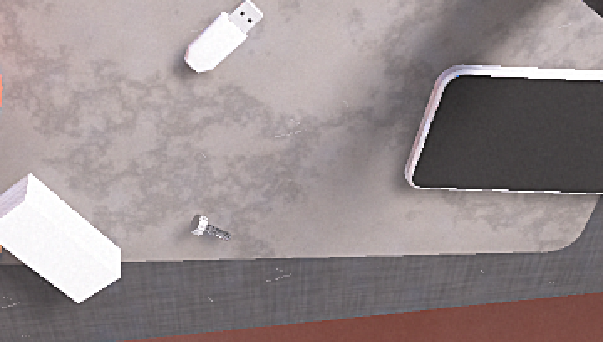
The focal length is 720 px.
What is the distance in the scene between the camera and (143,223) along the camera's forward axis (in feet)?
1.339

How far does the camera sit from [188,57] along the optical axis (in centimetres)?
34.5

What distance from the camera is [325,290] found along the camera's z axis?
0.470 meters

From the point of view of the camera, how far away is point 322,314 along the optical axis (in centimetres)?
48.3

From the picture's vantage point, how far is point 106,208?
1.301 ft

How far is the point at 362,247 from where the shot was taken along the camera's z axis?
452mm

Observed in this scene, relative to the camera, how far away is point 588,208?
46.8 centimetres

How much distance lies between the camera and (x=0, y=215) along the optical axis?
35.9 cm

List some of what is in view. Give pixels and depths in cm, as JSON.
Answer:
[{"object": "phone", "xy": [560, 129], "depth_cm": 41.6}, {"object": "plug", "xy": [221, 36], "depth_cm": 34.0}, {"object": "block", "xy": [52, 238], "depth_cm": 37.1}, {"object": "bolt", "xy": [203, 225], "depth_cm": 40.4}]
